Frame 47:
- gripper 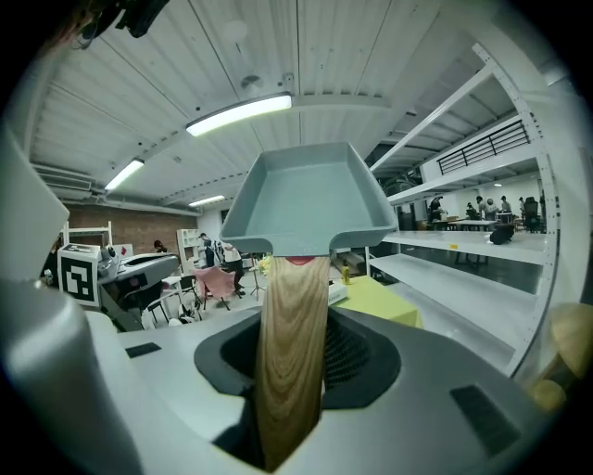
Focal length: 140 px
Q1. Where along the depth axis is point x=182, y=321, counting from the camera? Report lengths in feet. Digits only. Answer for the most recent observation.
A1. 4.2

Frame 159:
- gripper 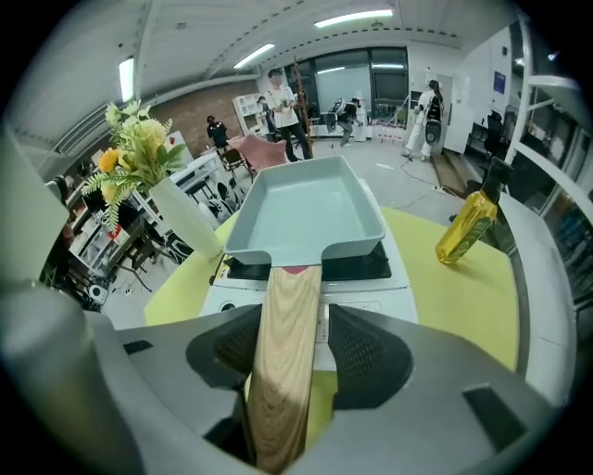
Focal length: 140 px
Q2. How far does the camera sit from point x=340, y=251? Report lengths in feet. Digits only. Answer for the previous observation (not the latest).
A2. 16.2

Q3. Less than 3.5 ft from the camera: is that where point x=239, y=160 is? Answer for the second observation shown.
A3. No

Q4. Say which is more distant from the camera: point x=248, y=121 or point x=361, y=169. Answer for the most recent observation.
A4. point x=248, y=121

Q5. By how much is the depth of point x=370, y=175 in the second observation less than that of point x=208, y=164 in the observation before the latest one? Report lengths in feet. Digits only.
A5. 1.9

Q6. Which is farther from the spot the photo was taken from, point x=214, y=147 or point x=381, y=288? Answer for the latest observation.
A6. point x=214, y=147

